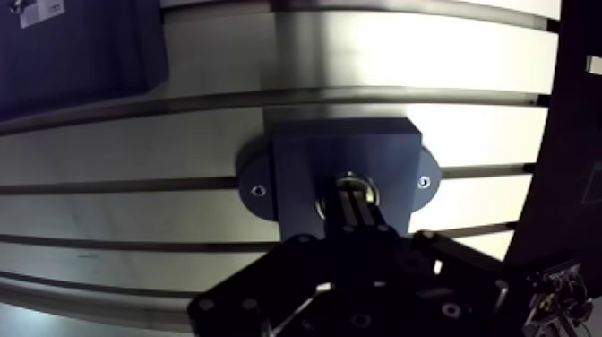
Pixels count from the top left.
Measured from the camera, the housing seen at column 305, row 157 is 0.17 meters away.
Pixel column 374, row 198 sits 0.17 meters from the camera.
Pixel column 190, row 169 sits 0.20 meters from the camera.
